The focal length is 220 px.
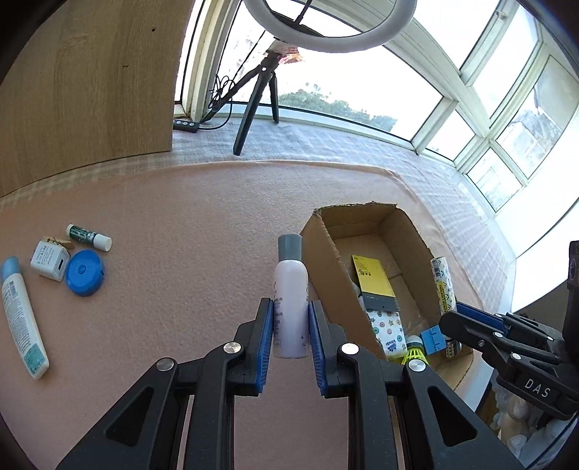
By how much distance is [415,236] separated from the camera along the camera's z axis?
0.295 m

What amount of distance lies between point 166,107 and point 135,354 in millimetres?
326

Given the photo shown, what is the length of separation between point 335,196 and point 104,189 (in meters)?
0.369

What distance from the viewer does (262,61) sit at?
0.285m

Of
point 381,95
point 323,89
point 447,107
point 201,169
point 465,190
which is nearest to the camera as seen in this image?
point 201,169

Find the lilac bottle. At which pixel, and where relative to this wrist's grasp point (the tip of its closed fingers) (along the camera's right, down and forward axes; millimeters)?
[290, 289], offset (0, -12, -15)

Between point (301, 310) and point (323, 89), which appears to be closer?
point (301, 310)

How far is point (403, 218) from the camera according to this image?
306 mm

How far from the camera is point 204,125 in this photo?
376 millimetres

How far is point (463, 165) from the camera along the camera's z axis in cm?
113.2

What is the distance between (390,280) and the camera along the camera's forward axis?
0.987 feet

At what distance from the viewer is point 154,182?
25.8 cm

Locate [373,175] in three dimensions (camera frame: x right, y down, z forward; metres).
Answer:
(0.194, -0.169, 0.482)

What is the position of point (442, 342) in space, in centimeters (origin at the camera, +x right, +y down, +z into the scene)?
(21.0, 13.3, 23.6)

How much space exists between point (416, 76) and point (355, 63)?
0.285 metres

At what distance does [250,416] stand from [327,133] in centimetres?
61.3

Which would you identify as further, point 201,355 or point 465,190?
point 465,190

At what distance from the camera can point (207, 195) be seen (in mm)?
277
